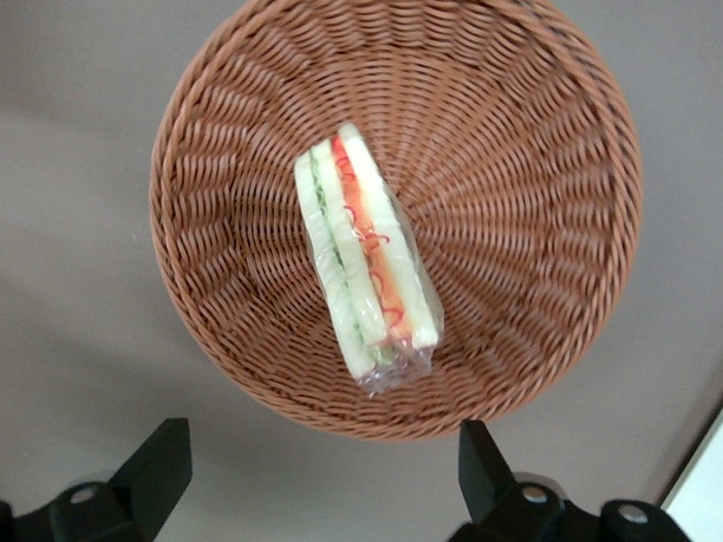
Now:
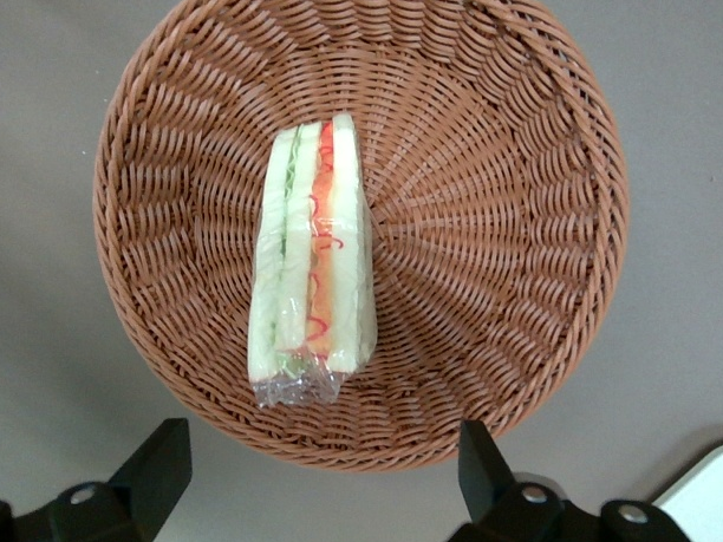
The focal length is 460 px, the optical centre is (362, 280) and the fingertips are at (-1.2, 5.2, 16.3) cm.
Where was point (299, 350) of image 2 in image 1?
[387, 339]
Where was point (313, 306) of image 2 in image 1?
[384, 299]
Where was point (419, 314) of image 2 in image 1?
[471, 275]
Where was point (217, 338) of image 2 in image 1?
[302, 355]
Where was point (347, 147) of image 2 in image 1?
[361, 152]
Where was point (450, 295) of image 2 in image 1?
[493, 249]
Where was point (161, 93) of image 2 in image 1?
[186, 164]
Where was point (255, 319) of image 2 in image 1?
[340, 326]
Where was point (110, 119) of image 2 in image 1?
[154, 202]
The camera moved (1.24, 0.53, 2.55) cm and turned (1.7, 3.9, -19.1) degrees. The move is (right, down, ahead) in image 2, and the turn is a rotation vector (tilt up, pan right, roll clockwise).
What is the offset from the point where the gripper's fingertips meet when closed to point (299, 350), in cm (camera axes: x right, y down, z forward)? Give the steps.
Same point in image 1: (387, 339)
Lens distortion: small
With the camera's turn undone = (387, 339) rotated by (-1.7, -3.9, 19.1) degrees = (333, 352)
Disparity in x = 333 - 299 = 34 px
Pixels from centre = 333 - 362 = -29 px
Depth = (focal length * move right - pixels from centre * move ahead) / disparity = (460 * 1.24 - (-29) * 2.55) / 34 = (570.4 - (-73.95)) / 34 = 644.35 / 34 = 19.0 cm
Right of the camera = (x - centre x) * depth / focal length = (299 - 362) * 19.0 / 460 = -2.6 cm
Down from the camera = (y - centre y) * depth / focal length = (350 - 280) * 19.0 / 460 = 2.9 cm
From the fingertips = (right, down, depth) - fingertips = (-2.6, 2.9, 19.0) - (-1.2, 5.2, 16.3) = (-1.4, -2.3, 2.7) cm
If I closed now, would that point be between the fingertips? no
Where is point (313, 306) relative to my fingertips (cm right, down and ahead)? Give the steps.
Same point in image 1: (384, 299)
Lens distortion: small
With the camera's turn undone = (384, 299) rotated by (-1.7, -3.9, 19.1) degrees = (344, 313)
Disparity in x = 344 - 313 = 31 px
Pixels from centre = 344 - 362 = -18 px
Depth = (focal length * move right - pixels from centre * move ahead) / disparity = (460 * 1.24 - (-18) * 2.55) / 31 = (570.4 - (-45.9)) / 31 = 616.3 / 31 = 19.9 cm
Right of the camera = (x - centre x) * depth / focal length = (313 - 362) * 19.9 / 460 = -2.1 cm
Down from the camera = (y - centre y) * depth / focal length = (306 - 280) * 19.9 / 460 = 1.1 cm
From the fingertips = (right, down, depth) - fingertips = (-2.1, 1.1, 19.9) - (-1.2, 5.2, 16.3) = (-0.9, -4.1, 3.6) cm
If I closed now, would that point be between the fingertips? no
